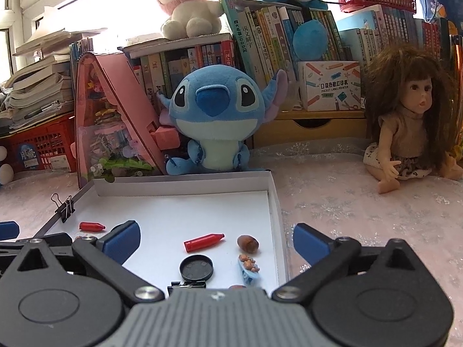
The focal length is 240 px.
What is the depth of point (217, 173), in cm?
34.8
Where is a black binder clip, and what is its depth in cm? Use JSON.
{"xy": [65, 208], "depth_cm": 29.8}
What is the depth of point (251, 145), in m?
0.457
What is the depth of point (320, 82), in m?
0.403
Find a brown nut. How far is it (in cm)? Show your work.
Pixel: (248, 243)
Opposite edges: (237, 238), (257, 249)
Span in pixels = sqrt((257 - 237)^2 + (249 - 238)^2) = 23 px
Physical span: about 2.4 cm
Distance = focal length * physical span / span in pixels = 240 * 2.4 / 23 = 25.0 cm
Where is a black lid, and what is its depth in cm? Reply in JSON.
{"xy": [196, 267], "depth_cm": 22.5}
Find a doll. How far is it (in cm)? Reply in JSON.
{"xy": [407, 121], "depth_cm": 30.5}
